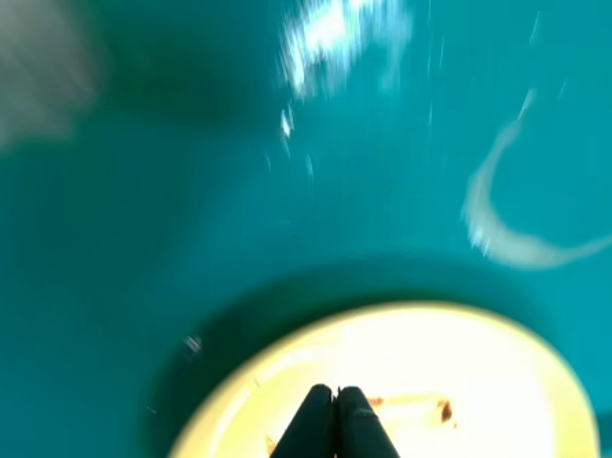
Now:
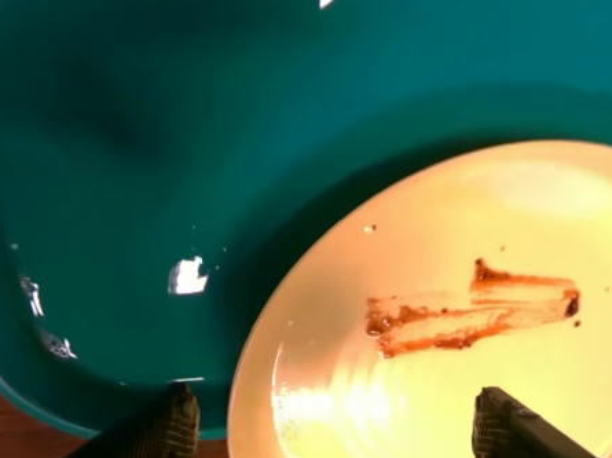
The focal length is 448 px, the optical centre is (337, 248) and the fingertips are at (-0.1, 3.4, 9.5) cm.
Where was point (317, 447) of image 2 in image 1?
out of view
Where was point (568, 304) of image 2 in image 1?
[442, 411]
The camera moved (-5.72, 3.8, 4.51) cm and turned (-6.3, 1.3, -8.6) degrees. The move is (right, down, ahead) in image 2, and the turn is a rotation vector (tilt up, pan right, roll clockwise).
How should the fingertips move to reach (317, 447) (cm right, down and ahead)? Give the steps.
Same point in image 1: out of view, so can't triangulate
Depth by eye ≈ 17.2 cm
Right of the camera = (x − centre x) × depth ÷ focal length = (317 − 337) × 17.2 ÷ 448 = -0.8 cm
Down from the camera = (y − centre y) × depth ÷ focal length = (447 − 248) × 17.2 ÷ 448 = 7.6 cm
Offset = (right, down, depth) − fingertips = (-0.8, 7.6, 17.2) − (-0.1, 3.4, 9.5) = (-0.7, 4.2, 7.7) cm
Is that point where the fingertips would close? no
